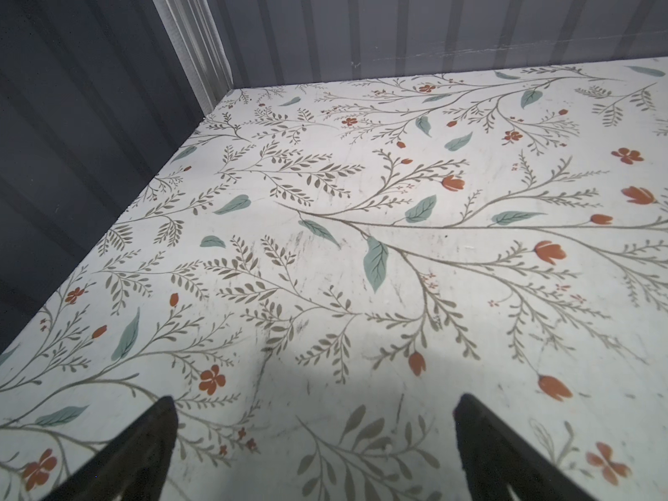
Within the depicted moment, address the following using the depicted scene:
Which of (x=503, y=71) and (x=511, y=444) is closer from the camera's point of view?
(x=511, y=444)

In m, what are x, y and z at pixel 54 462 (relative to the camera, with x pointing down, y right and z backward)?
(0.100, -0.141, -0.132)

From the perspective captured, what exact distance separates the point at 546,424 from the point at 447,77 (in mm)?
312

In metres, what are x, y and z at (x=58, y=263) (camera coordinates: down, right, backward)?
(0.011, -0.256, -0.243)

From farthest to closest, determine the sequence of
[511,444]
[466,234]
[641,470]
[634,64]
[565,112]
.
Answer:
[634,64]
[565,112]
[466,234]
[641,470]
[511,444]

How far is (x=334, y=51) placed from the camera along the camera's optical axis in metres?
0.372

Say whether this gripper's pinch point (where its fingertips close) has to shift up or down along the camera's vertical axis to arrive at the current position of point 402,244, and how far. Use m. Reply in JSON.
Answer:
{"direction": "up", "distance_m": 0.055}

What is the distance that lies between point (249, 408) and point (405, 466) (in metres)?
0.075

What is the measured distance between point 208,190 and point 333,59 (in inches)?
10.02

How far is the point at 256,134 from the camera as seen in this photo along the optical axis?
0.301 meters

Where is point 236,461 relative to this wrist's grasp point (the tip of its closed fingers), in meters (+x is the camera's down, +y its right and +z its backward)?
(0.039, -0.038, -0.032)

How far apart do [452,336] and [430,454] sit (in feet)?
0.171

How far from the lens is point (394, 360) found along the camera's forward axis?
0.145 metres

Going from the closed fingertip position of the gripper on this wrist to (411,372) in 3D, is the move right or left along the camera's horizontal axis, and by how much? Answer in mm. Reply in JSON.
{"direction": "right", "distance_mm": 45}

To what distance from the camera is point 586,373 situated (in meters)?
0.133

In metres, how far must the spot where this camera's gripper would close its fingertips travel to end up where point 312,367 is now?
0.054

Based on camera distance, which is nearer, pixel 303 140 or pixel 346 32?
pixel 303 140

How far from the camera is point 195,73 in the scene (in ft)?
1.268

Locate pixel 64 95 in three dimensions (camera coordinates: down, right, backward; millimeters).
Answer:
(-133, -248, -241)

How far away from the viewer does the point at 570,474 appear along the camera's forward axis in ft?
0.372

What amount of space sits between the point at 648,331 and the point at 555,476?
12.4 centimetres

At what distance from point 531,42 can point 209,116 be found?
15.04 inches

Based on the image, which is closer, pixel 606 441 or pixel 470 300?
pixel 606 441

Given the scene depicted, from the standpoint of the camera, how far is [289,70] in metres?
0.400

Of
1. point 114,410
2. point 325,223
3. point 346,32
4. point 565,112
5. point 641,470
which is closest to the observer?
point 641,470

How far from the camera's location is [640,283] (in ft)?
0.509

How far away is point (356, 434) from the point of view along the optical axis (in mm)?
128
